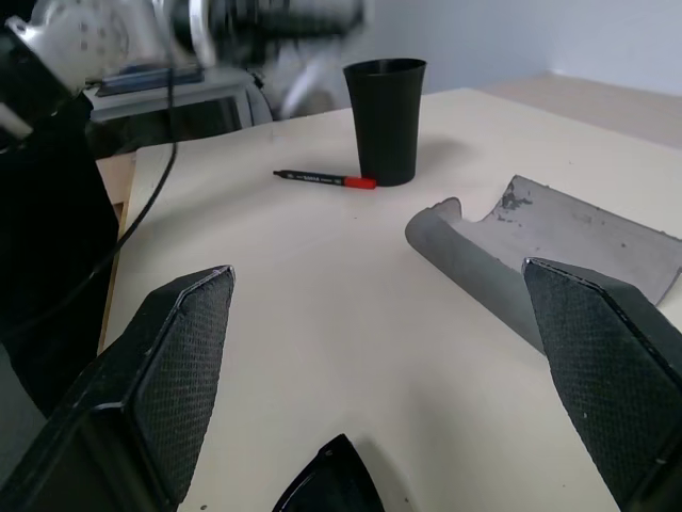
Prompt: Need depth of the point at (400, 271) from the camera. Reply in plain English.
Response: It's 31.6 cm away.

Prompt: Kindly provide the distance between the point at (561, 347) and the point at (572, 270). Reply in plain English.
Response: roughly 1.6 cm

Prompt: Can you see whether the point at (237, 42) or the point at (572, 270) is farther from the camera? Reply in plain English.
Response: The point at (237, 42), by depth.

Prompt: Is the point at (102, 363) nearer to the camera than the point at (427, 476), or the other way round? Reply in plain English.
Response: The point at (102, 363) is nearer the lens.

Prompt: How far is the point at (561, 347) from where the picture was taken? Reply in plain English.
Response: It's roughly 8.4 cm from the lens.

